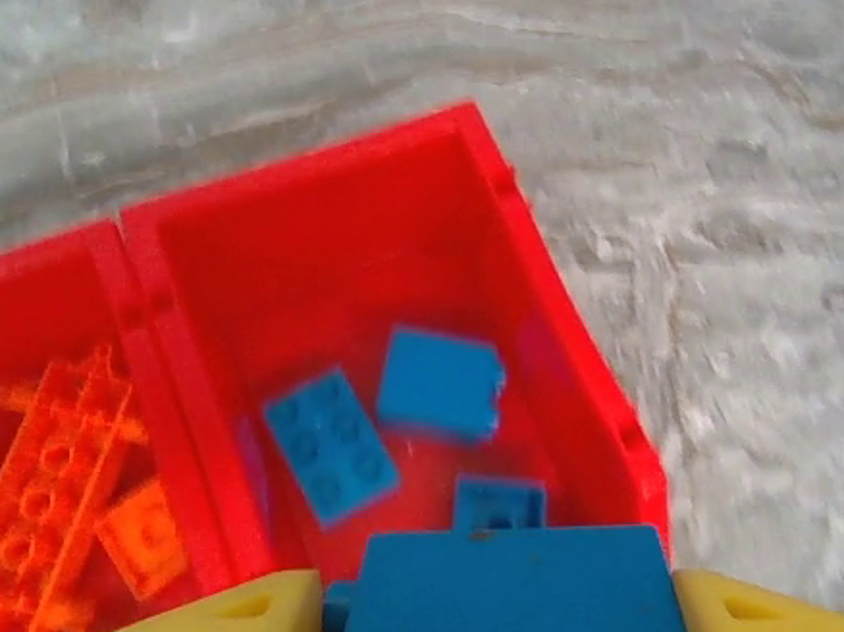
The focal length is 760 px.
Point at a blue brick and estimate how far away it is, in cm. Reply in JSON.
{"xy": [343, 469], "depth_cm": 26.7}
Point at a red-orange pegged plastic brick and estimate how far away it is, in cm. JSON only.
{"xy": [4, 602], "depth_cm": 24.1}
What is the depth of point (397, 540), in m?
0.092
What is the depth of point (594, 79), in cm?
35.4
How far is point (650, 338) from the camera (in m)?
0.316
